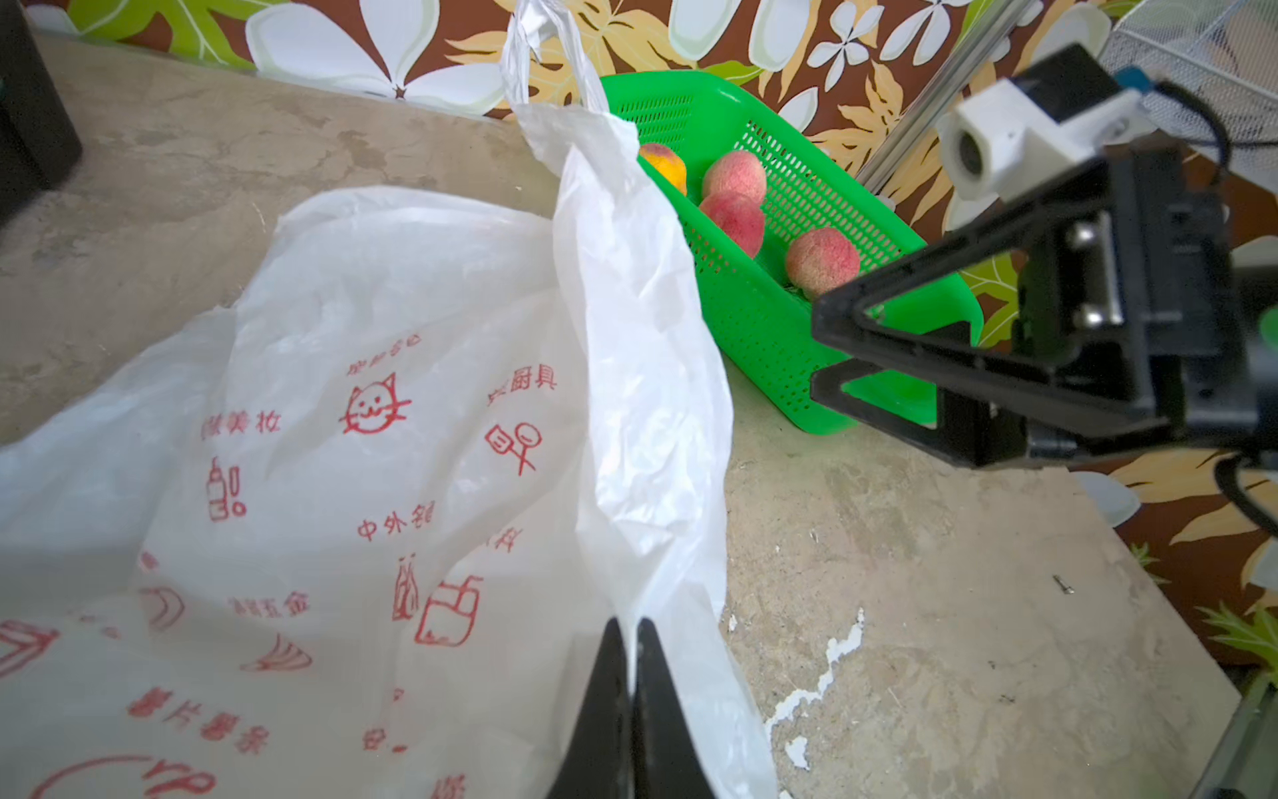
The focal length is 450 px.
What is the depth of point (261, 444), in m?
0.187
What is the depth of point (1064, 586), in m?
0.417
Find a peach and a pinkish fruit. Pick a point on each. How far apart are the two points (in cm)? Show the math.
Peach: pixel (739, 173), depth ≈ 47.5 cm
Pinkish fruit: pixel (823, 259), depth ≈ 45.5 cm
Difference across the image ≈ 12.1 cm
Depth difference = 47.5 - 45.5 = 2.0 cm
Straight-line distance = sqrt(difference across the image^2 + depth difference^2) = sqrt(12.1^2 + 2.0^2) = 12.3 cm
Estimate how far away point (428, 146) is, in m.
0.408
